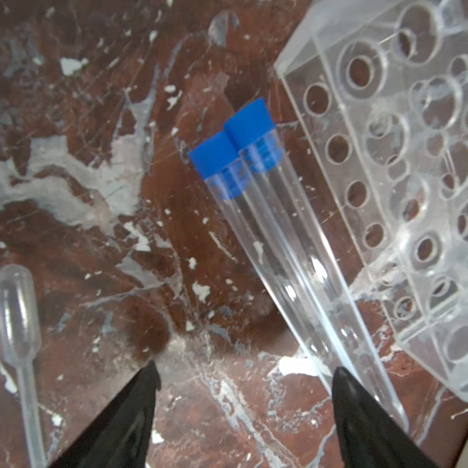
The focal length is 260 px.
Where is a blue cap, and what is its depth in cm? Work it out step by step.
Position in the image: (250, 122)
Edge pixels: (229, 137), (268, 111)
Size in pixels = sqrt((268 - 229)**2 + (137 - 111)**2) = 47 px
True size ~ 1.6 cm
Distance from the camera = focal length * true size / size in pixels = 260 * 1.6 / 47 = 8.9 cm
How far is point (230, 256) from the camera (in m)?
0.109
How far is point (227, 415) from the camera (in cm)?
12.3
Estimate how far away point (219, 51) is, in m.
0.094
